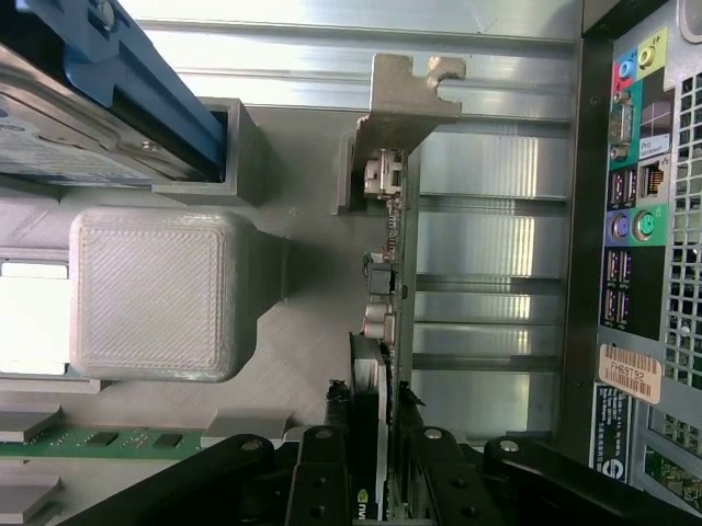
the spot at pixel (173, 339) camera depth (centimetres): 6.7
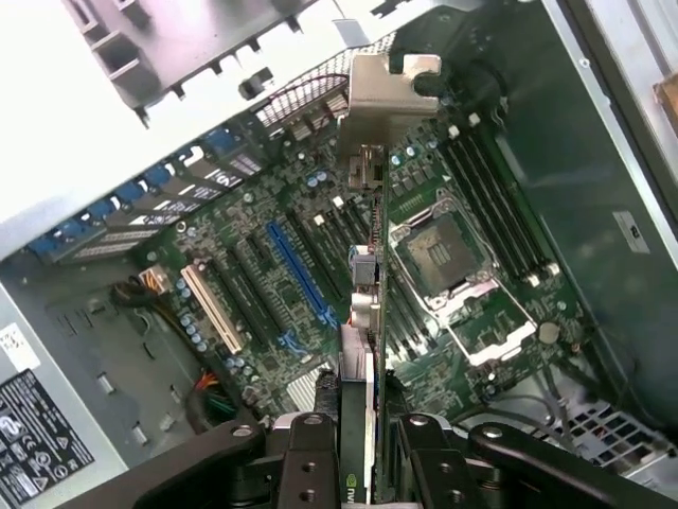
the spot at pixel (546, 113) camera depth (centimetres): 27.4
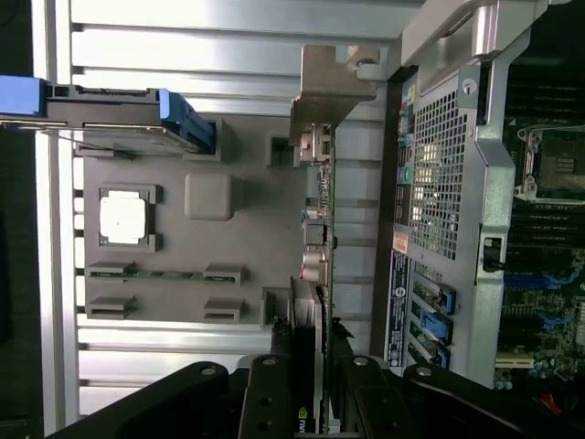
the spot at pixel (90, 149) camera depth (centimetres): 30.3
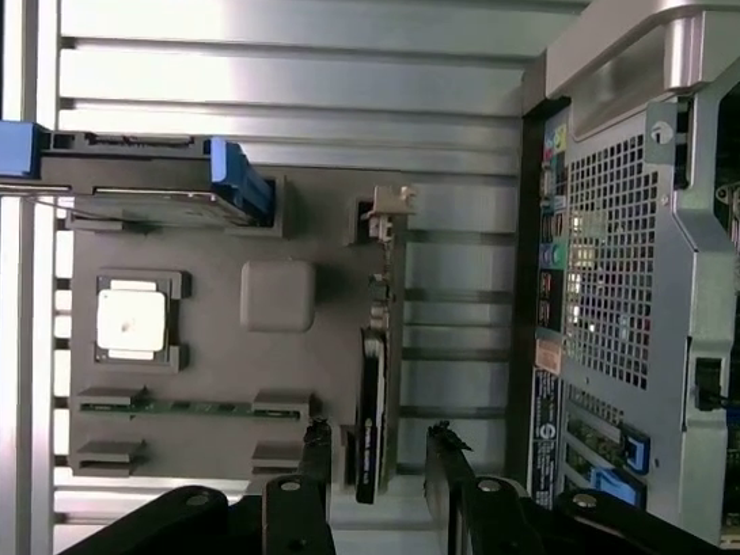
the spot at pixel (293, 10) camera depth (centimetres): 35.4
